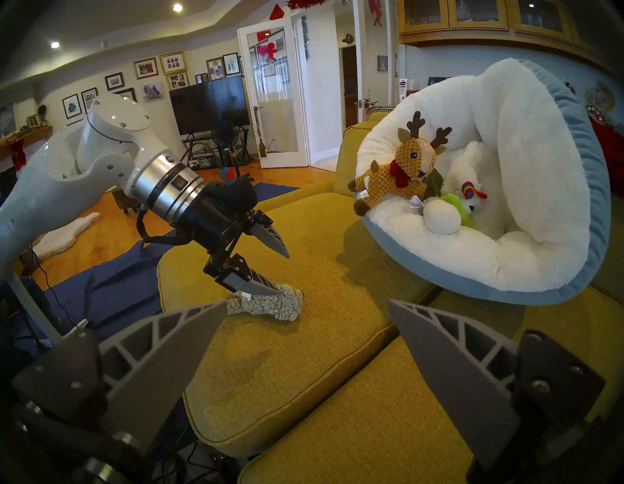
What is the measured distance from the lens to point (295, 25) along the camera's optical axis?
267.0 centimetres

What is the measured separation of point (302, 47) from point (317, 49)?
0.680 feet

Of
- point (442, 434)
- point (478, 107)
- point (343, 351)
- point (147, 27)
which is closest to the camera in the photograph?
point (442, 434)

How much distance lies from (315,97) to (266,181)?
55.78 inches

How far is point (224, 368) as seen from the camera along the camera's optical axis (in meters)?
0.337

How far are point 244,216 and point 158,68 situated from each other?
530.5 centimetres

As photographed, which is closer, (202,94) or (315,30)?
(315,30)

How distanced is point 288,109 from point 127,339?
3830 millimetres

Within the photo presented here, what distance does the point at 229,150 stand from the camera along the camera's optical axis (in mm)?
3812

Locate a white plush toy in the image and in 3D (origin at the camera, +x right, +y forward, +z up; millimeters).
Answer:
(468,169), at (312, 427, 137)

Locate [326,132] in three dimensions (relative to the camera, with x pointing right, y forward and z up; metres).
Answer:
(0.297, 3.643, 1.693)

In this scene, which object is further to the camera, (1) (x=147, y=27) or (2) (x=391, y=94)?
(1) (x=147, y=27)

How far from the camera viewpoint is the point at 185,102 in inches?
154.41

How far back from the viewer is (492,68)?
35.5 centimetres

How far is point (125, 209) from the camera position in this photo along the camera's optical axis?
2798 mm

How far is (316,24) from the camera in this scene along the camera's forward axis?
8.938ft

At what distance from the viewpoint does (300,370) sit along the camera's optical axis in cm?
33.7

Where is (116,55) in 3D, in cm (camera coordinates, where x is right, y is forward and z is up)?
(-331.7, 311.7, 320.7)
